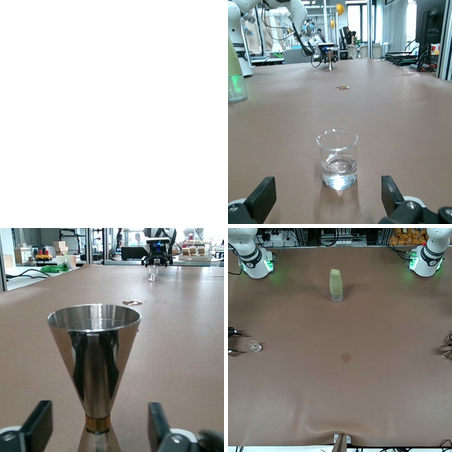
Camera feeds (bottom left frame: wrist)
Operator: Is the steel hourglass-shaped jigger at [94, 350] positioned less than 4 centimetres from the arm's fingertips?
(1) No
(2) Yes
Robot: 1
